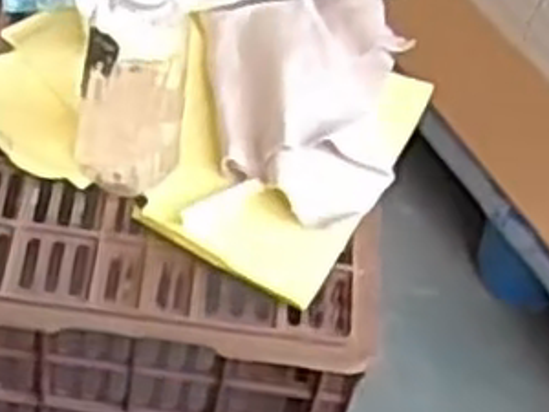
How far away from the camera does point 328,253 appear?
802mm

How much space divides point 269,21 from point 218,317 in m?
0.226

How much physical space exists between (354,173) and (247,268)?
0.327ft

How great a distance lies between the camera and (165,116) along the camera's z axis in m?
0.780

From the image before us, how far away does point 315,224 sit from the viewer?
806 mm

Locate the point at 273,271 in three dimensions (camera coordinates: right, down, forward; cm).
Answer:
(-0.1, 4.1, 78.8)

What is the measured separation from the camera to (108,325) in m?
0.771

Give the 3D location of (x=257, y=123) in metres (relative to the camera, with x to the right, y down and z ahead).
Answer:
(-0.012, -0.055, 0.836)

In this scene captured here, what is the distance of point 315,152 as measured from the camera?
32.07 inches

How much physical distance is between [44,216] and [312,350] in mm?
194

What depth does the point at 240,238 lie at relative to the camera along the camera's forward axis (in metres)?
0.795

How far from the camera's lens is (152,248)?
31.42 inches

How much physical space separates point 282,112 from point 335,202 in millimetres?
69

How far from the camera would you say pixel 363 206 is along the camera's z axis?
0.827 meters

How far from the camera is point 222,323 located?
776 mm

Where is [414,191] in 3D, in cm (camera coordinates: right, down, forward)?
(12.4, -1.3, 113.5)

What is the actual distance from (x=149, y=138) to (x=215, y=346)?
138 millimetres

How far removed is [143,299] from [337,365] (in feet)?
0.414
